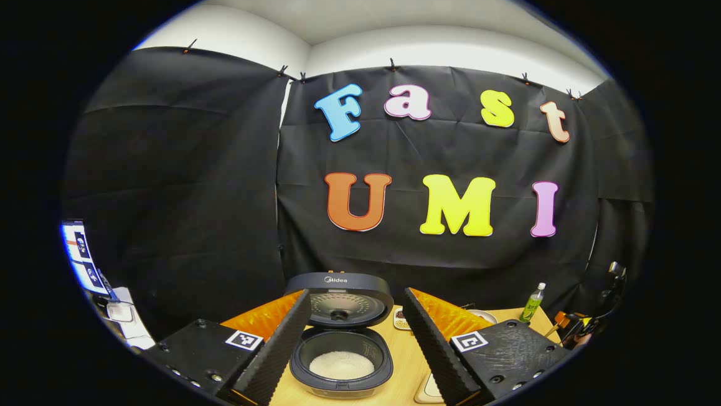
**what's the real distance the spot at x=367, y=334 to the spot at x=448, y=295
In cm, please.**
Close to 56.4 centimeters.

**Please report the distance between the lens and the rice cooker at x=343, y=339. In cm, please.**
Roughly 38.7 centimeters from the viewpoint.

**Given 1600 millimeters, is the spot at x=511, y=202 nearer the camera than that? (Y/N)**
Y

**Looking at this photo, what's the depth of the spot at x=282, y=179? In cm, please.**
The spot at x=282, y=179 sits about 96.5 centimeters away.

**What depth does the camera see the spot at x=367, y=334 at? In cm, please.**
Around 39.1 centimeters.

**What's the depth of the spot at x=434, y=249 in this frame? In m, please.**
It's 0.808 meters away.

